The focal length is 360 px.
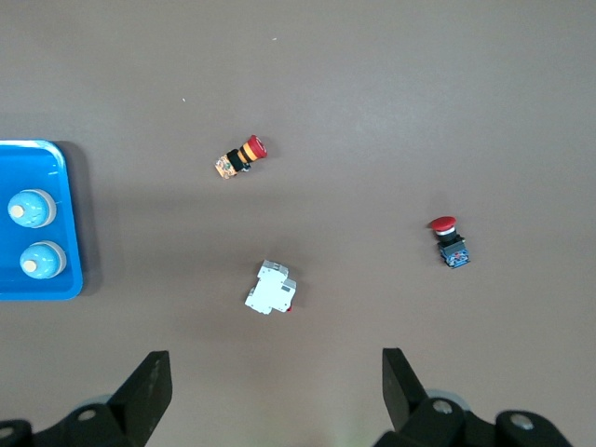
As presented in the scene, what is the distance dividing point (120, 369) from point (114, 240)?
9.69 inches

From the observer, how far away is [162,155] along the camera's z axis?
57.8 centimetres

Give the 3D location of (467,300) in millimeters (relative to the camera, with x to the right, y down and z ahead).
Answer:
(286, 129, 611)

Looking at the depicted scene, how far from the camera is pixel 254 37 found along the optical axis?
0.537 m

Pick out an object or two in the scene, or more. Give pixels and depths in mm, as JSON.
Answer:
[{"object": "tray", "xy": [56, 290], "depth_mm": 608}, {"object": "bells", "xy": [31, 208], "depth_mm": 565}]

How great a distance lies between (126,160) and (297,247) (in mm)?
313

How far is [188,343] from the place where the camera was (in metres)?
0.646

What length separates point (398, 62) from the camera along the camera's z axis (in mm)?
538

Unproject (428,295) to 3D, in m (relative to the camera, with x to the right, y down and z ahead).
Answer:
(0.219, 0.120, 0.612)

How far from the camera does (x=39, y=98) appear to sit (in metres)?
0.565

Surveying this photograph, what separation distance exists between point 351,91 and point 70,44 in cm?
43.7

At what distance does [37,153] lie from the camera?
0.570 metres

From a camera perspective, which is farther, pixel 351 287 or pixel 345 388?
pixel 345 388

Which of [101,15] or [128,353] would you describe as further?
[128,353]

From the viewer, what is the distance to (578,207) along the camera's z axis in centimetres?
57.2

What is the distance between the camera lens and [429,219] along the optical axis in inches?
23.03

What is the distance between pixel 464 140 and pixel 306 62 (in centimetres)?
27.0

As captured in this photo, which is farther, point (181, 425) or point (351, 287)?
point (181, 425)
